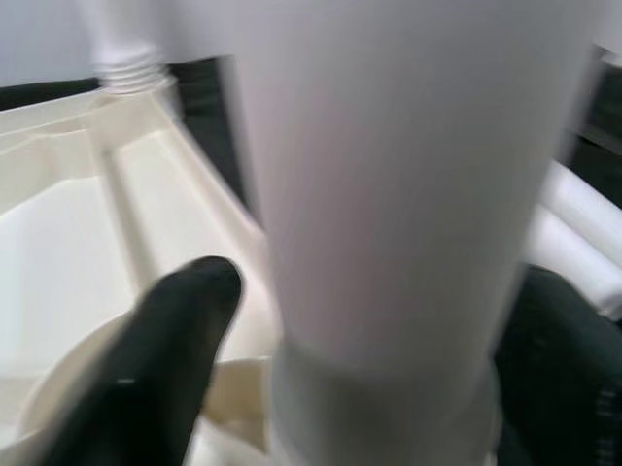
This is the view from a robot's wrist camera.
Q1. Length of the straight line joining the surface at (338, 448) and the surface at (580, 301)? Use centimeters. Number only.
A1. 4.8

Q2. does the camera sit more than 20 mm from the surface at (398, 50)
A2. yes

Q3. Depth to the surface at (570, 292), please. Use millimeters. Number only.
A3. 67

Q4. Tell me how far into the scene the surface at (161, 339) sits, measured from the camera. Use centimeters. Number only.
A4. 6.6

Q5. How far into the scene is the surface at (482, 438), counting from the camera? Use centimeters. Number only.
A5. 7.1

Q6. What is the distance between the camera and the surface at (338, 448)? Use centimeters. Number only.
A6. 6.6

